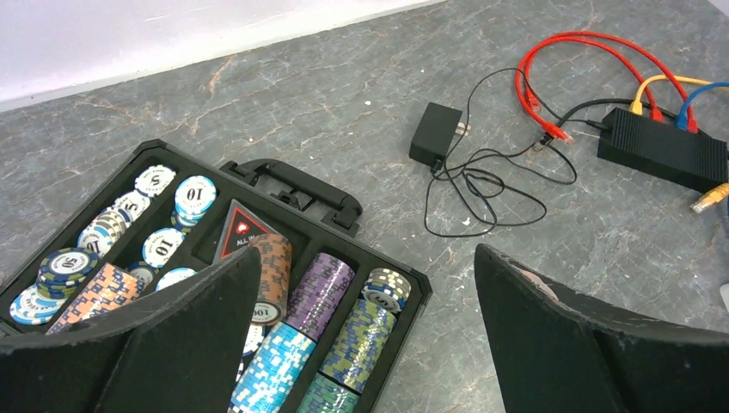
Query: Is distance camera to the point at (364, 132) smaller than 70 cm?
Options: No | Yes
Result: Yes
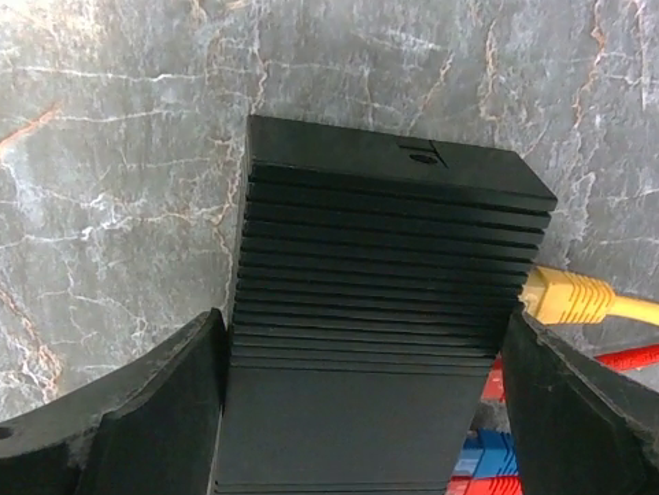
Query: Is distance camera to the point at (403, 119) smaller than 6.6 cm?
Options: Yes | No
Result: No
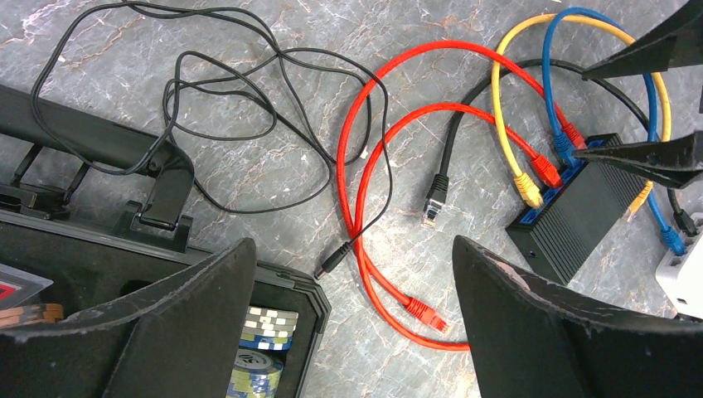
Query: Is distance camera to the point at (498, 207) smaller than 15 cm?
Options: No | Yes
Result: No
